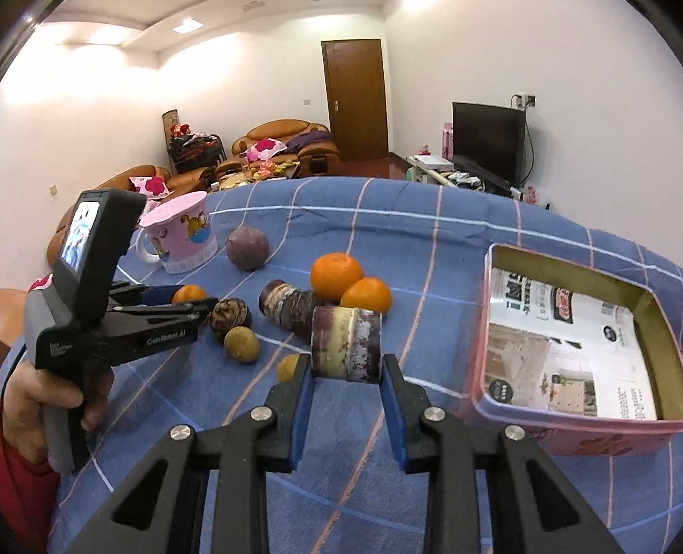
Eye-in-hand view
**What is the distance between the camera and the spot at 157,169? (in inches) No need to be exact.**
Its depth is about 113 inches.

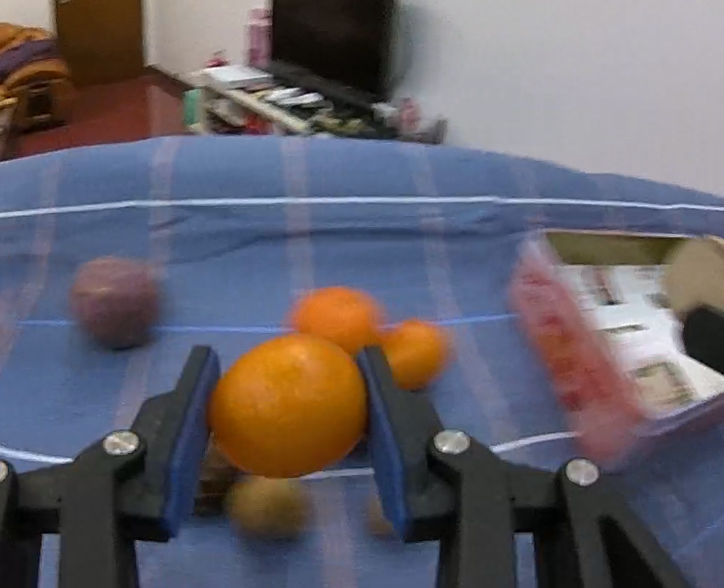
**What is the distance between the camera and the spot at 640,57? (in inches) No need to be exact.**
Its depth is about 36 inches.

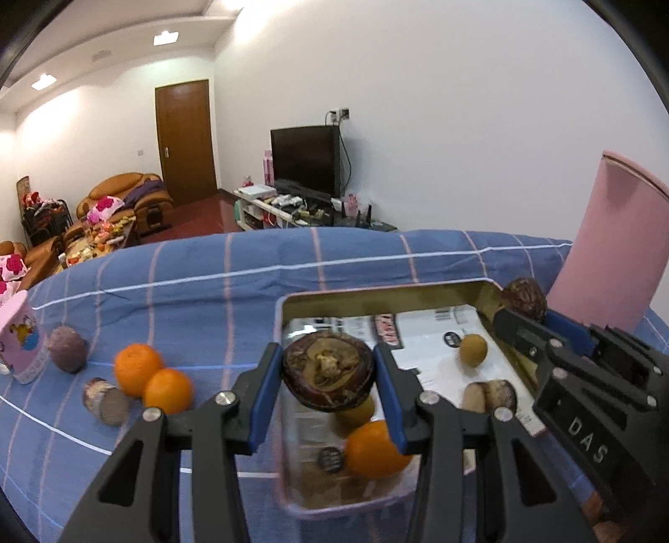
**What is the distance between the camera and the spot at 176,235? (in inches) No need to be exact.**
Its depth is about 99 inches.

